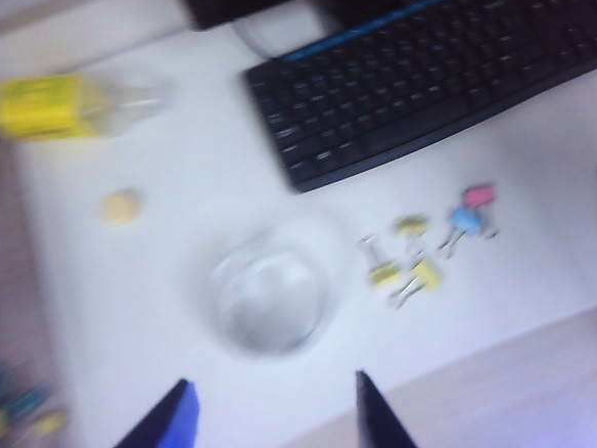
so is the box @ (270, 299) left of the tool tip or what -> yes
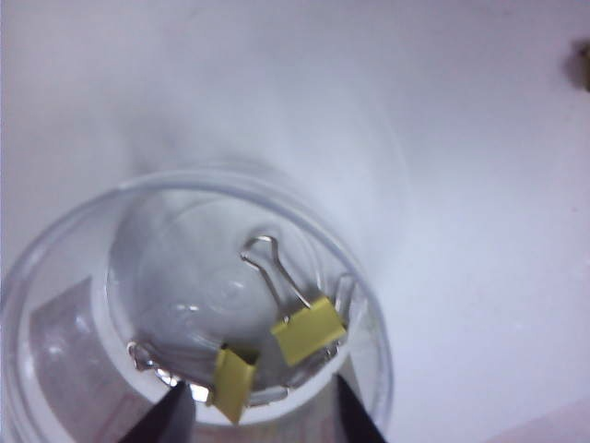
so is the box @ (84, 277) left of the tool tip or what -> yes
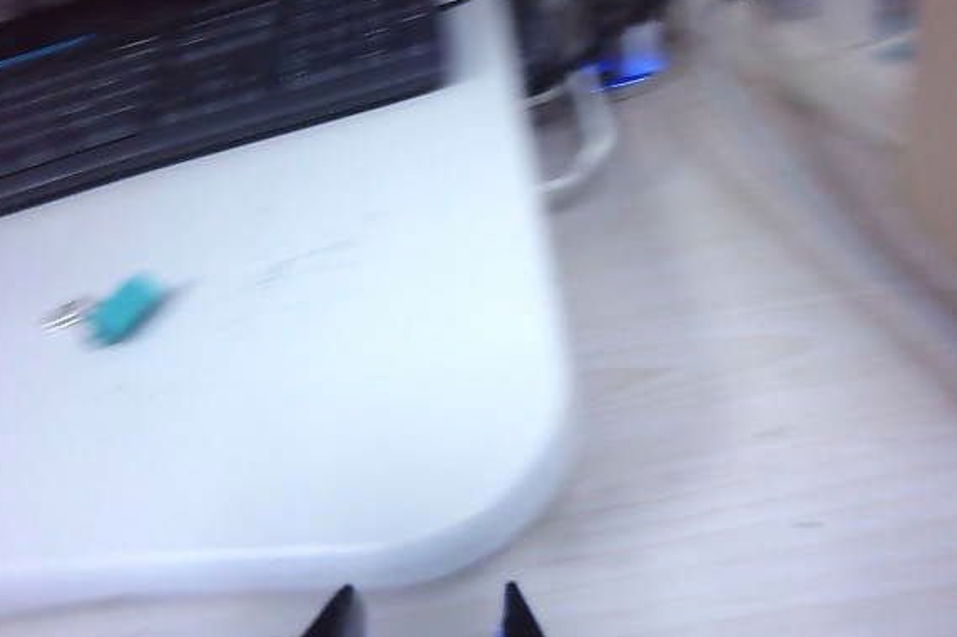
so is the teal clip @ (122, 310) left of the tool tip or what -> yes
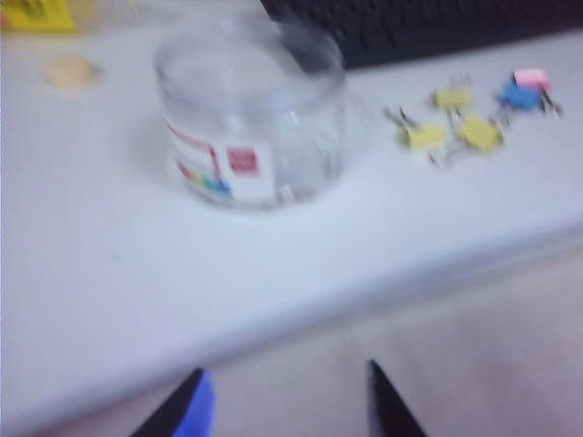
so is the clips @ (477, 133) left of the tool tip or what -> no
